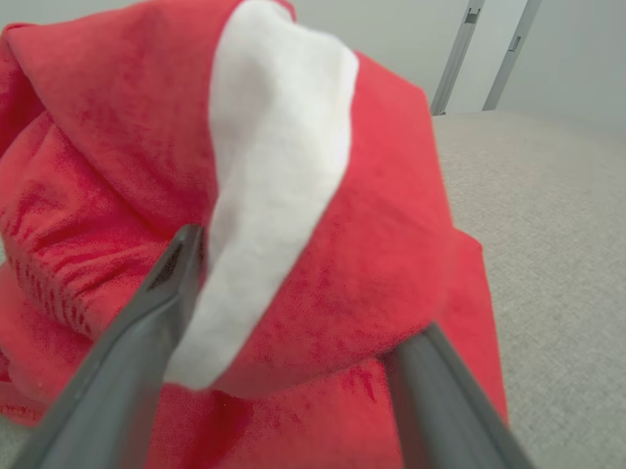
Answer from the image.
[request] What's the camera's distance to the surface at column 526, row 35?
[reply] The camera is 40.4 in from the surface at column 526, row 35.
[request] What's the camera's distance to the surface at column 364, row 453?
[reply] The camera is 4.9 in from the surface at column 364, row 453.
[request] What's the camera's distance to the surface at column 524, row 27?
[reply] The camera is 40.2 in from the surface at column 524, row 27.
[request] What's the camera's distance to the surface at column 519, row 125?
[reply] The camera is 23.4 in from the surface at column 519, row 125.
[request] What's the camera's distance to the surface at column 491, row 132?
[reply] The camera is 21.0 in from the surface at column 491, row 132.
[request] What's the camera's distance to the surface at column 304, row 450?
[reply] The camera is 4.6 in from the surface at column 304, row 450.
